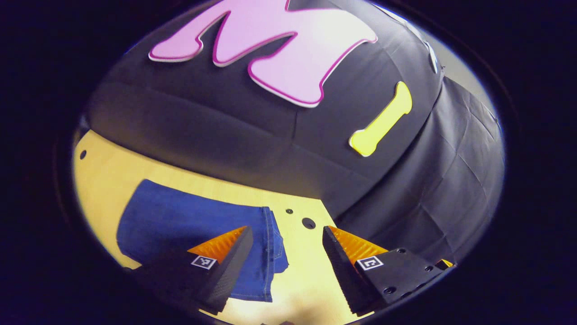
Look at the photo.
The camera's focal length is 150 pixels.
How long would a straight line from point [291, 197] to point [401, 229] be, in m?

0.525 m

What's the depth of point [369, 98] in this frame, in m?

0.280 m

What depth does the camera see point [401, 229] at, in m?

0.416 m

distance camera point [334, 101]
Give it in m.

0.275 m

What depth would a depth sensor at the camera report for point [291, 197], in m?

0.518 m

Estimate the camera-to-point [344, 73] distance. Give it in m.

0.236 m

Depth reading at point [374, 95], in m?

0.276 m

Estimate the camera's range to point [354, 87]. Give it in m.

0.257 m

